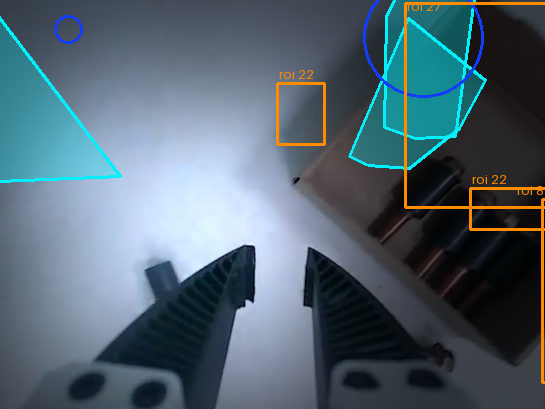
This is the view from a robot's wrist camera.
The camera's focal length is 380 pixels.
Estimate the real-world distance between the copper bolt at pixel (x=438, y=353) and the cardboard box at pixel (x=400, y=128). 14.3 centimetres
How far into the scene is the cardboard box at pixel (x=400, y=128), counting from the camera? 25.2 centimetres
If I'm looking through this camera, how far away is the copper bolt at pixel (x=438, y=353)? 23.4 centimetres
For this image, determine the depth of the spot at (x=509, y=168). 25.1 centimetres
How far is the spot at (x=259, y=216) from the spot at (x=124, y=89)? 12.2 centimetres
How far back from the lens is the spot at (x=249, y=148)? 25.2 centimetres
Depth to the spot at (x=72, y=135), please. 25.3 centimetres
